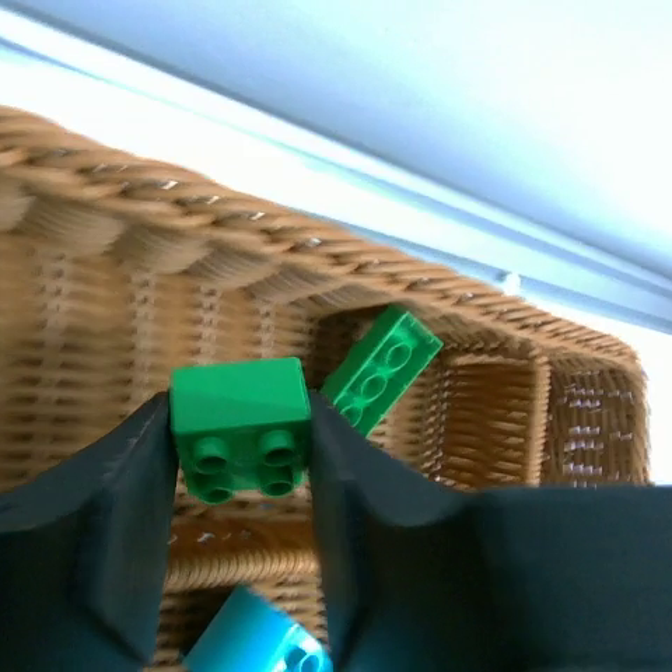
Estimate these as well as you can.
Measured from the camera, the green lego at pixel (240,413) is 12 centimeters away.
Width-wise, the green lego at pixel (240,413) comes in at 3 centimeters.
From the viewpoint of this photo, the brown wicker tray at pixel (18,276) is 16 centimeters away.
